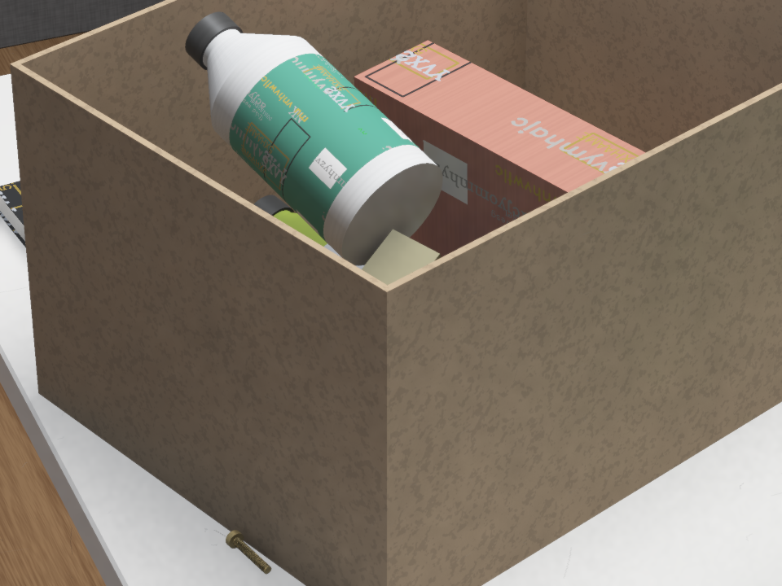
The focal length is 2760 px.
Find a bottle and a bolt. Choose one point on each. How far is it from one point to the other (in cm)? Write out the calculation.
Bottle: pixel (314, 137), depth ≈ 142.6 cm
Bolt: pixel (239, 543), depth ≈ 148.8 cm
Offset across the image ≈ 21.9 cm
Depth offset = 148.8 − 142.6 = 6.2 cm
Total distance = √(offset across the image² + depth offset²) = √(21.9² + 6.2²) = 22.8 cm
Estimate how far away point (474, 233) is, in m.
1.580
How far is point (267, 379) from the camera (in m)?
1.417
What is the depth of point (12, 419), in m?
3.080
